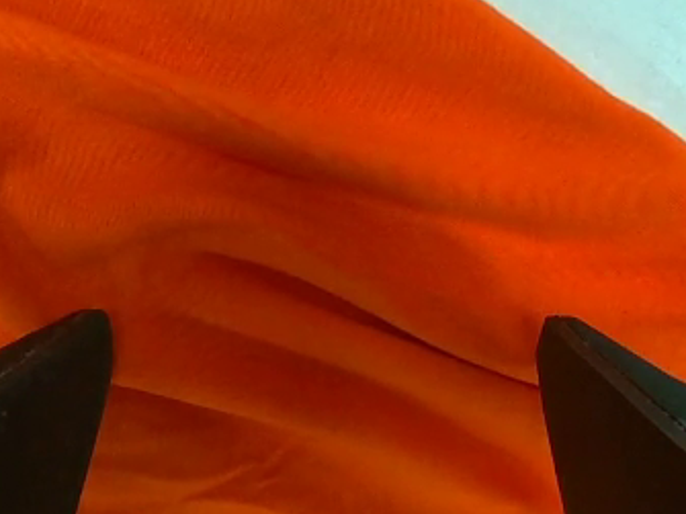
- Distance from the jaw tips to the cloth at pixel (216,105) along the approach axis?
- It's 3.1 centimetres.
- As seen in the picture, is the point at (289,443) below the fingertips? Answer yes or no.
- Yes.
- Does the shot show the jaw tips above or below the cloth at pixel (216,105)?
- The jaw tips appear below the cloth at pixel (216,105) in the shot.
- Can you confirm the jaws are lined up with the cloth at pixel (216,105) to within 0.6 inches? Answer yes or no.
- no
